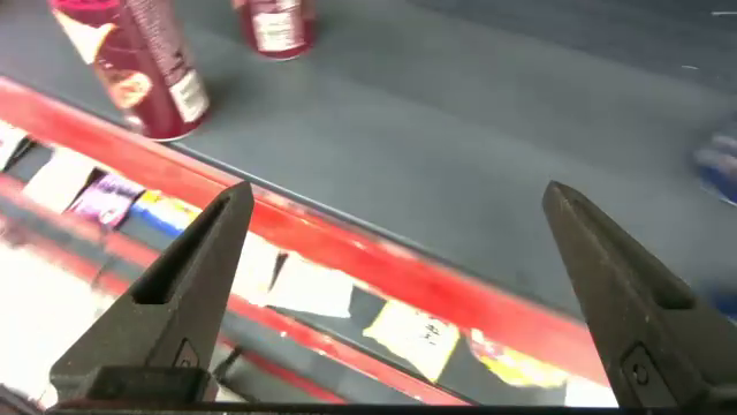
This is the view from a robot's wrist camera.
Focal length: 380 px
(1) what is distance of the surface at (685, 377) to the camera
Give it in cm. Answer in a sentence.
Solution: Along the camera's viewing axis, the surface at (685, 377) is 6.3 cm out.
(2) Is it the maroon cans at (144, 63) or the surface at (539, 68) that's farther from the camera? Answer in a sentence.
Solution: Out of the maroon cans at (144, 63) and the surface at (539, 68), the one further from the camera is the surface at (539, 68).
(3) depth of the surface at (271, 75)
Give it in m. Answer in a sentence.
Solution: The surface at (271, 75) appears at a camera distance of 0.350 m.
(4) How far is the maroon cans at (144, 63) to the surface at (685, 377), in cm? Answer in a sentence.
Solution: The segment joining the maroon cans at (144, 63) and the surface at (685, 377) has a length of 29.3 cm.
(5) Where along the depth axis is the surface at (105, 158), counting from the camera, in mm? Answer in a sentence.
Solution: From the viewpoint of this photo, the surface at (105, 158) is 331 mm away.
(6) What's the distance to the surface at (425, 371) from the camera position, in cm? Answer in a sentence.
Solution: The distance from the camera to the surface at (425, 371) is 61.9 cm.
